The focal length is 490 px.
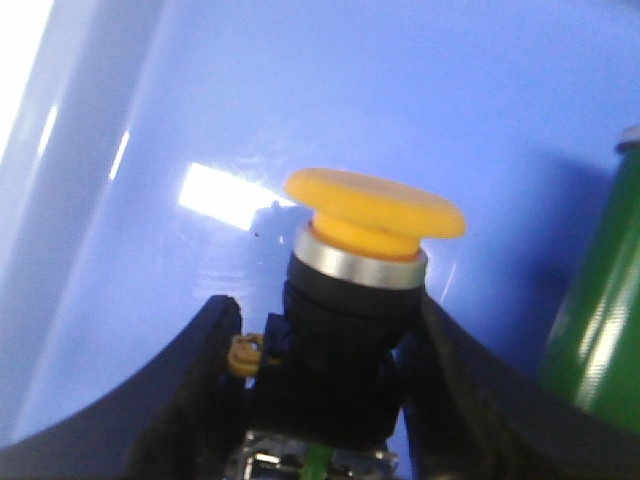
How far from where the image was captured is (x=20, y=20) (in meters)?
0.20

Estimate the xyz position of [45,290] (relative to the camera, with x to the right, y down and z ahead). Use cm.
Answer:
(-10.5, 2.8, 18.9)

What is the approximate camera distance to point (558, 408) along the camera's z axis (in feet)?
0.25

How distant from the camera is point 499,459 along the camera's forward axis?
0.07 meters

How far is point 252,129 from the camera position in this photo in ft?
0.66

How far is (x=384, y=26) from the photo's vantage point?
20.1cm

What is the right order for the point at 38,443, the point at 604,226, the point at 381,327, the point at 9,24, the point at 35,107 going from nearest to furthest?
the point at 38,443
the point at 381,327
the point at 604,226
the point at 35,107
the point at 9,24

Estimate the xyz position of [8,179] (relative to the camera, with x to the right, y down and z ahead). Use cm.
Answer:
(-10.8, -1.3, 17.1)

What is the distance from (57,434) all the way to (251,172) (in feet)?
0.46

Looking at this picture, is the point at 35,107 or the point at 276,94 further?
the point at 276,94

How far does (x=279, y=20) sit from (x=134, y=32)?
0.184ft

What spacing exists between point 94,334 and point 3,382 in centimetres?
3.5

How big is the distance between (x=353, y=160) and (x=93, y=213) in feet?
0.35

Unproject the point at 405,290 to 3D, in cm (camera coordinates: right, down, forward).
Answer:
(1.8, 1.6, 10.6)

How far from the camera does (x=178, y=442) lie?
76 mm

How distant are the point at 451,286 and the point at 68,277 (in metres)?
0.15

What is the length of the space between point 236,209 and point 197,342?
108 mm

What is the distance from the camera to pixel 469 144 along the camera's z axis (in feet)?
0.66

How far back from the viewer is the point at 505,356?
199mm

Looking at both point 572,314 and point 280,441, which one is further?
point 572,314

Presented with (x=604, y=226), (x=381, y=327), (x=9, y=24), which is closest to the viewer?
(x=381, y=327)

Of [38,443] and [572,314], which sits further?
[572,314]

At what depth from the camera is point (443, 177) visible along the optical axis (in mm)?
201
